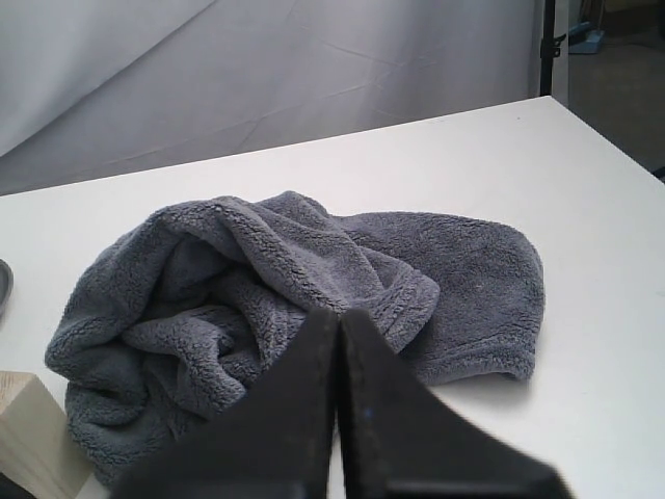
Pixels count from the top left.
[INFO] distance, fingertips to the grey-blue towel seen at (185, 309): 21 centimeters.
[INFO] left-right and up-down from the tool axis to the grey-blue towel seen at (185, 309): Left by 9 centimeters / down by 8 centimeters.
